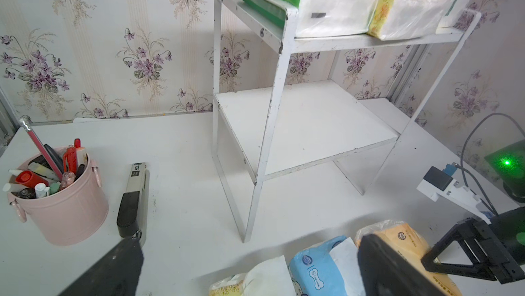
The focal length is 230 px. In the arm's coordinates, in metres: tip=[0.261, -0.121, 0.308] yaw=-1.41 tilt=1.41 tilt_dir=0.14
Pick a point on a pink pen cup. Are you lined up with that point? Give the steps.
Pink pen cup: at (68, 215)
Spot straight below the gripper: below the picture
Offset right in the picture ≈ -0.234 m
Offset up in the picture ≈ 0.138 m
Picture right, in the arm's axes = (cos(yaw), sin(yaw)) = (cos(-1.41), sin(-1.41)) = (0.160, -0.987)
Picture up, in the arm's axes = (-sin(yaw), cos(yaw)) = (0.987, 0.160)
Move = offset right · picture right + offset up · picture up = -0.234 · (0.160, -0.987) + 0.138 · (0.987, 0.160) = (0.099, 0.253) m
Goal = tip + move = (0.261, -0.121) + (0.099, 0.253) = (0.360, 0.132) m
Length of the move = √(0.099² + 0.253²) = 0.272 m
Lined up (within 0.02 m)? 0.272 ≥ 0.02, so no
